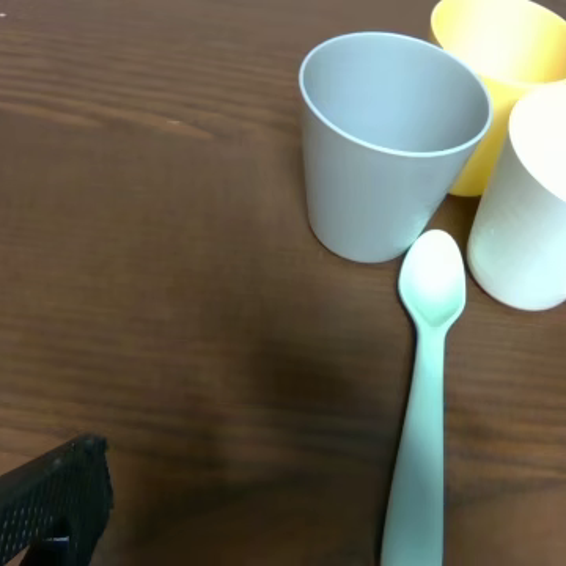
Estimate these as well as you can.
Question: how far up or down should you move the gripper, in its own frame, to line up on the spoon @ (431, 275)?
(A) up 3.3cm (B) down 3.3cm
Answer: B

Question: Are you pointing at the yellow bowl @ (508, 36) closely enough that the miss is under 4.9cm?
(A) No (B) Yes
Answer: A

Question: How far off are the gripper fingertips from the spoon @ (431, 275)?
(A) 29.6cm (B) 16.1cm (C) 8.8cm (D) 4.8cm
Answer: B

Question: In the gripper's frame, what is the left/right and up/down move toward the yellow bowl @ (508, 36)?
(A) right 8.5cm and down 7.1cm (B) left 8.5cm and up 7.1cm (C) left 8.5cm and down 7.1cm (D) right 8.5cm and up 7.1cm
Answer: D

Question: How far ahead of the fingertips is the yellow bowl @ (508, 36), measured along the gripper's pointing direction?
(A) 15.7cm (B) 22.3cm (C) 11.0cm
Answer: B

